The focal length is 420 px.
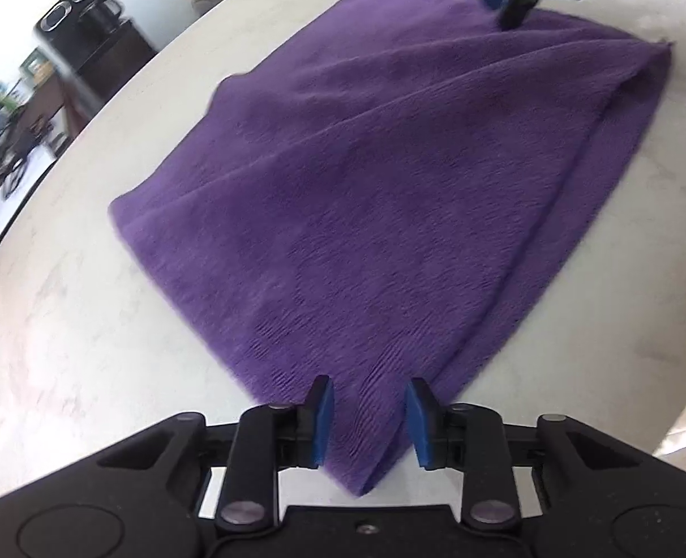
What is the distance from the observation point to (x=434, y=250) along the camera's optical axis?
0.190 metres

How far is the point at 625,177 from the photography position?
170 millimetres

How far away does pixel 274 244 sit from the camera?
0.230 meters

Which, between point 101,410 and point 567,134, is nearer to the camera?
point 567,134

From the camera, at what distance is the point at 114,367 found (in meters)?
0.255

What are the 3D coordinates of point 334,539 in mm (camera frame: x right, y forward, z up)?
(-2, 52, -37)

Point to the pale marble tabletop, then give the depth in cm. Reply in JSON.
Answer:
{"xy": [76, 343], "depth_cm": 28.8}

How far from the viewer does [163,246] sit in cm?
27.2

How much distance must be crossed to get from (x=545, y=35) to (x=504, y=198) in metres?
0.144

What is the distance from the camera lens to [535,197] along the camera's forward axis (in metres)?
0.181

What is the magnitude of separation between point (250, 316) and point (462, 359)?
109 millimetres

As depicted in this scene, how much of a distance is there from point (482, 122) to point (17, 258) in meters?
0.548

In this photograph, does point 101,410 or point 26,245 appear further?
point 26,245

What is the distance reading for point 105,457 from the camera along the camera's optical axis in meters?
0.071

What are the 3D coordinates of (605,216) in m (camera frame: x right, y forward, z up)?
(0.121, 0.167, 0.030)

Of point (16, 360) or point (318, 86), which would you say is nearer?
point (318, 86)

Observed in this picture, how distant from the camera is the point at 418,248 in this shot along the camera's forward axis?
7.62 inches

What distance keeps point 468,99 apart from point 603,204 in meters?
0.097
